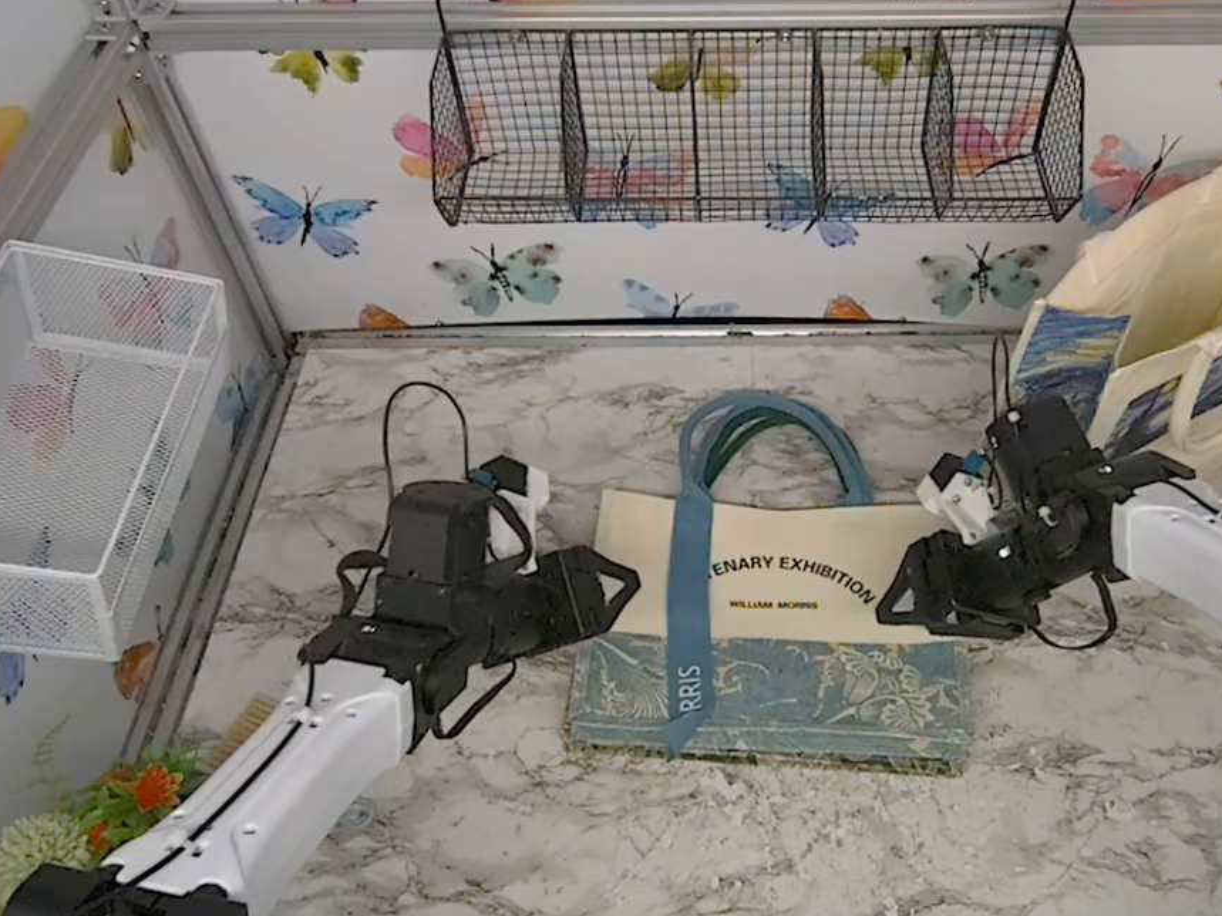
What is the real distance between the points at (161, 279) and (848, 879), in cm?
69.5
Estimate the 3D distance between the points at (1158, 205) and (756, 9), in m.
0.394
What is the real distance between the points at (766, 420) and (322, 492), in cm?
46.6
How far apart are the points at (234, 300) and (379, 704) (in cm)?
76.7
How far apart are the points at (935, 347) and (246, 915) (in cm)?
95.2
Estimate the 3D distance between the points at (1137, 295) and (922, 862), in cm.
53.6
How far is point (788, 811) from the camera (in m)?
0.895
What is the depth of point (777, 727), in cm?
90.6
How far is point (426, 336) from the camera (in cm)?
127.8
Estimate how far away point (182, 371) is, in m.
0.722
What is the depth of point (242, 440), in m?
1.208
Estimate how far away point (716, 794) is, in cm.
90.3
